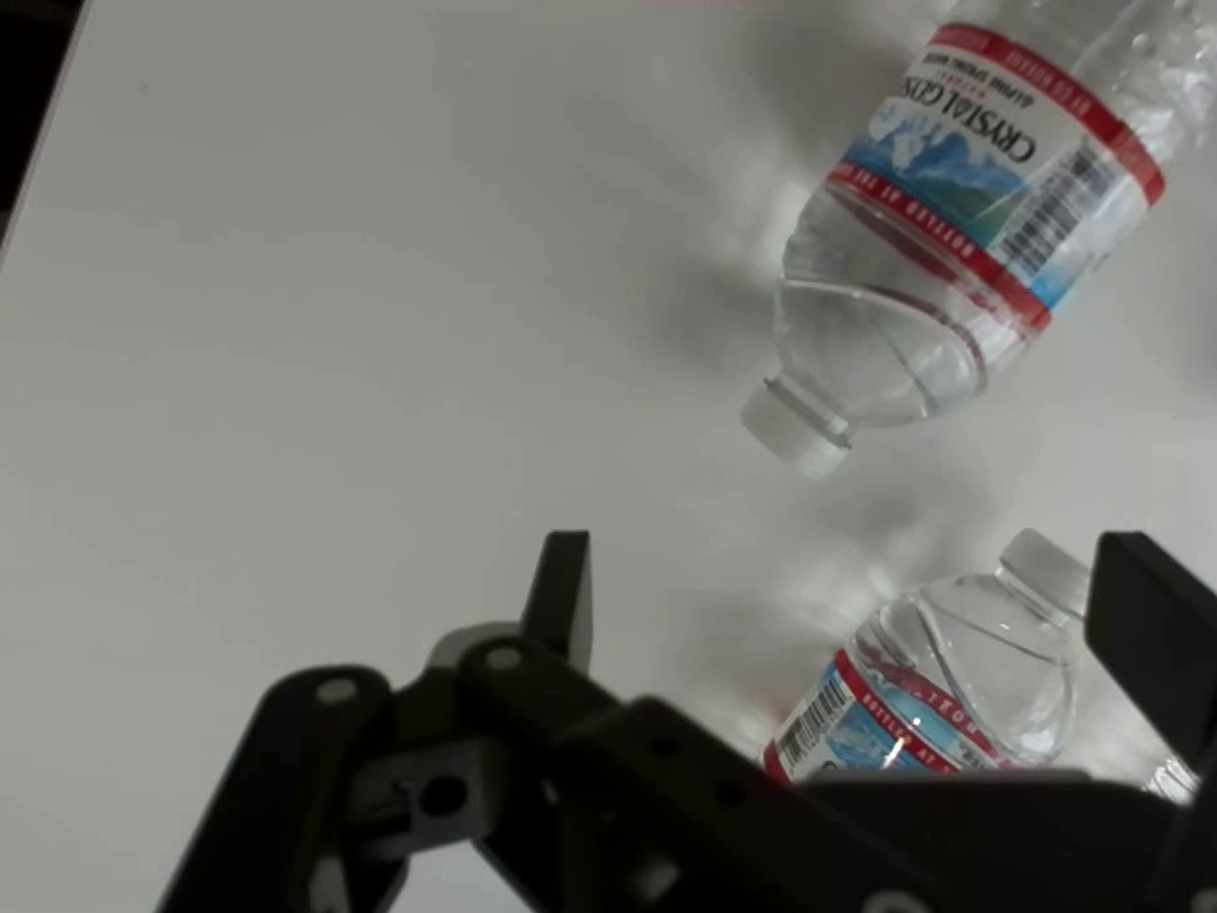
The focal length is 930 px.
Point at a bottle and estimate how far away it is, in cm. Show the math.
Pixel: (995, 185)
Opposite edges: (886, 100), (1092, 267)
Apparent size = √((1092 - 886)² + (267 - 100)²) = 265 px
Real size ≈ 5.7 cm
Distance from the camera = focal length · real size / apparent size = 930 · 5.7 / 265 = 20.0 cm
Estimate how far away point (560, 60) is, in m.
0.231
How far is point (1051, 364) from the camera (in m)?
0.268
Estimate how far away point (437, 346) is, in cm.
25.1
